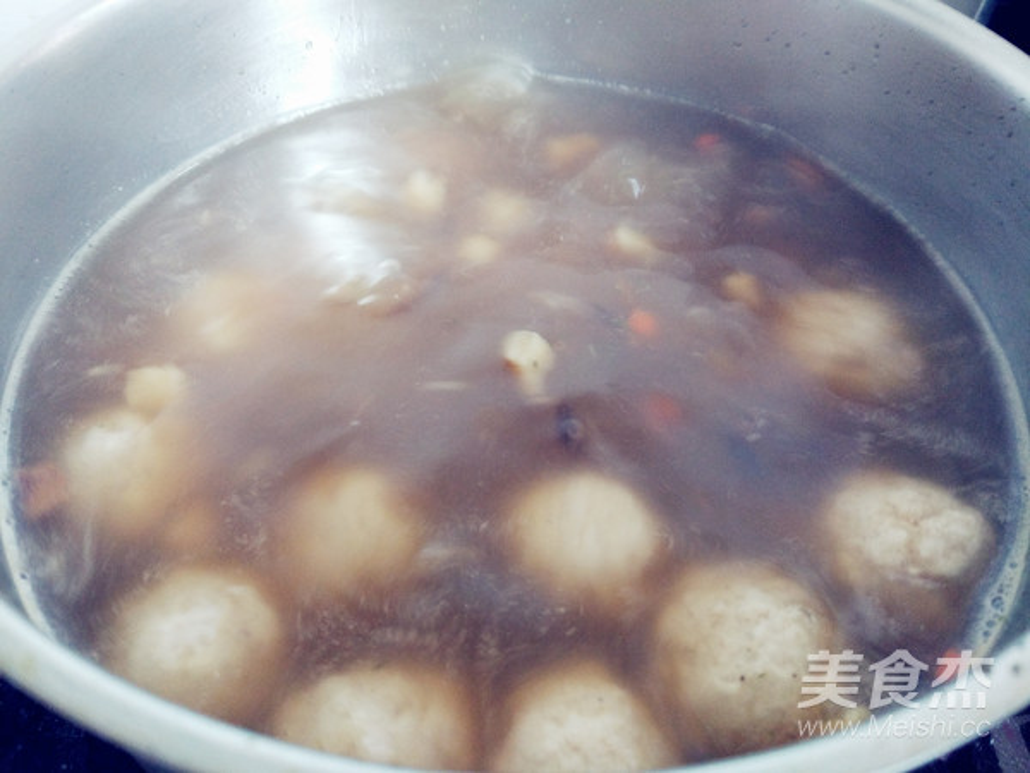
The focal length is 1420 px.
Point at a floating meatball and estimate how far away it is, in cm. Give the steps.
Position in the image: (739, 655)
Opposite edges: (728, 753), (749, 562)
Size in the image = √((749 - 728)² + (753 - 562)²) = 192 px
Physical size ≈ 4.0 cm
Depth = focal length × physical size / size in the image = 1420 × 4.0 / 192 = 29.6 cm
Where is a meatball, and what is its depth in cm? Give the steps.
Position in the image: (385, 717)
Opposite edges: (278, 708), (476, 724)
Size in the image = √((476 - 278)² + (724 - 708)²) = 199 px
Physical size ≈ 4.0 cm
Depth = focal length × physical size / size in the image = 1420 × 4.0 / 199 = 28.5 cm
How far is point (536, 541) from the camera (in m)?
0.321
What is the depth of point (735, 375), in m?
0.363
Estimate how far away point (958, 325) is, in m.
0.388
